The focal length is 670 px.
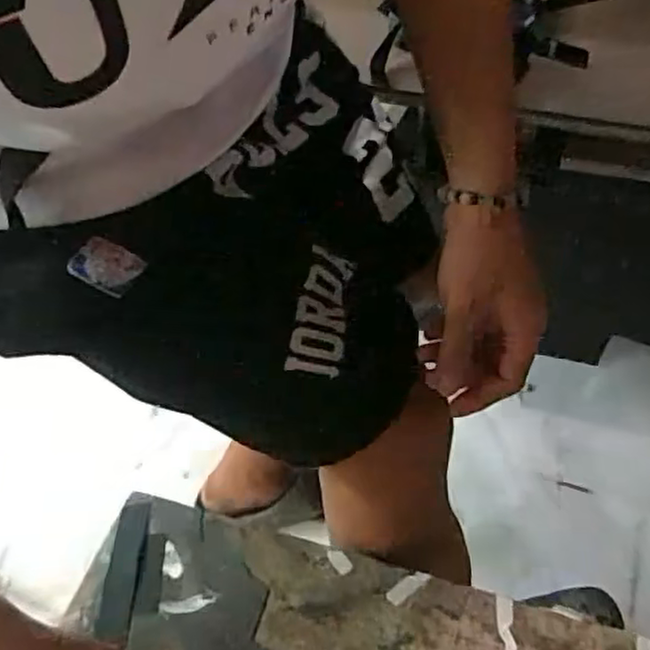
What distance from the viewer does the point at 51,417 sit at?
107.7 centimetres

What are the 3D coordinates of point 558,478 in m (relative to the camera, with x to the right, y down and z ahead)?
(0.340, 0.221, 0.971)

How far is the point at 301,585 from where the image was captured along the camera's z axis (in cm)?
55.9

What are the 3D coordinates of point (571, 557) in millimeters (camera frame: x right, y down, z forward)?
(326, 305, 888)

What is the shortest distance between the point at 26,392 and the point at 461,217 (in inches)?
34.26

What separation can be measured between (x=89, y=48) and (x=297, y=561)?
1.491ft

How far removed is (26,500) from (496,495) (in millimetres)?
679

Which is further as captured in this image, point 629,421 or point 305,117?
point 629,421

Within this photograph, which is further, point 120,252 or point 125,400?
point 125,400

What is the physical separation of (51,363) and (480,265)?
2.877ft

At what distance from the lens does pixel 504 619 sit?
0.520 metres

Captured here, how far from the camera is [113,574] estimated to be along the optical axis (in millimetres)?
577

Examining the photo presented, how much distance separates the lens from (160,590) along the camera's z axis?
1.860ft

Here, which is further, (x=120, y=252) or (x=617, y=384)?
(x=617, y=384)

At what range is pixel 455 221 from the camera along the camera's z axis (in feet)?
1.388

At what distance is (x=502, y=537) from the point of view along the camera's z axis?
0.904 m

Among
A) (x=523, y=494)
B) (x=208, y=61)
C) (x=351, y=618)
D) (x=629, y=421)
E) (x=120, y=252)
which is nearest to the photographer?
(x=208, y=61)

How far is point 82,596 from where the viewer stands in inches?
22.48

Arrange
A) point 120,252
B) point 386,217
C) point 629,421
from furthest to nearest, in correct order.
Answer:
point 629,421 > point 386,217 > point 120,252

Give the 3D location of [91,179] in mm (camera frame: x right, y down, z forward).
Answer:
(-128, -80, 372)

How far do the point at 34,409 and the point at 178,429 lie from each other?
0.717 ft

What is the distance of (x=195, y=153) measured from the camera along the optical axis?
0.397 meters

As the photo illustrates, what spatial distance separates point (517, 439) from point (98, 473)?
63.8 cm
